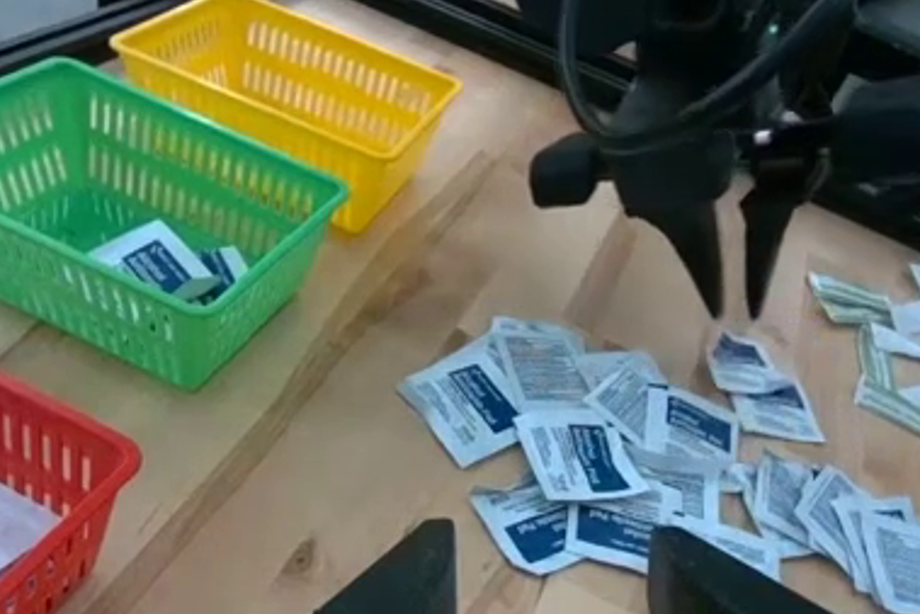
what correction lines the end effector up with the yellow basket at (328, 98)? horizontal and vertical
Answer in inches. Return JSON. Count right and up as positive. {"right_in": -4.3, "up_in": 3.0}
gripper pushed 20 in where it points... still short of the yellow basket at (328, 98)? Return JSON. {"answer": false}
